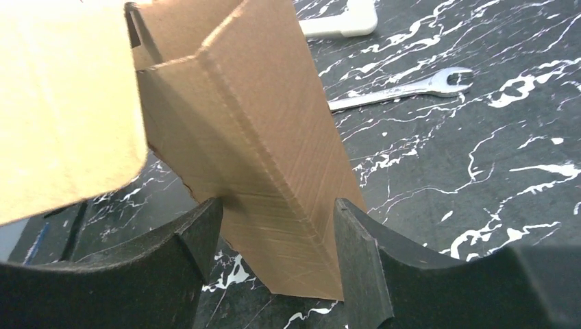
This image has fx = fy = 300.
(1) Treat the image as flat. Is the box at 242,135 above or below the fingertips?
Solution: above
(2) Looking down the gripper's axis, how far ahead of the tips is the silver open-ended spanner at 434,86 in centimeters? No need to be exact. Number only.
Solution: 16
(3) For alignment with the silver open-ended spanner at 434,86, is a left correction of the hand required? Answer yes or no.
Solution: no
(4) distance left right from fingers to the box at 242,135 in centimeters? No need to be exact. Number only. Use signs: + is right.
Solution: -1
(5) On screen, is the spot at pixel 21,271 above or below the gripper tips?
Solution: below
